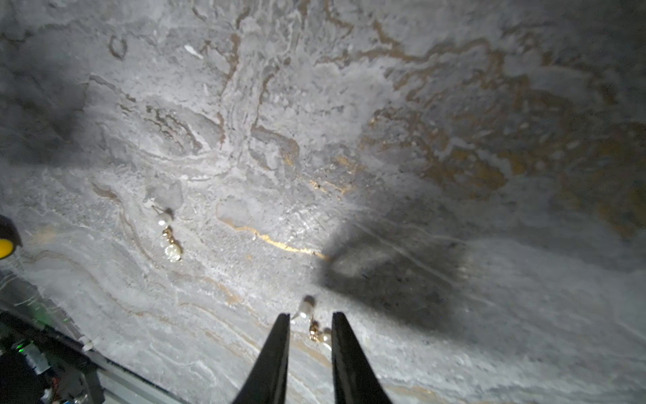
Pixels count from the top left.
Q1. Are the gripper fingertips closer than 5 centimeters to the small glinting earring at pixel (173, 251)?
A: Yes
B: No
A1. B

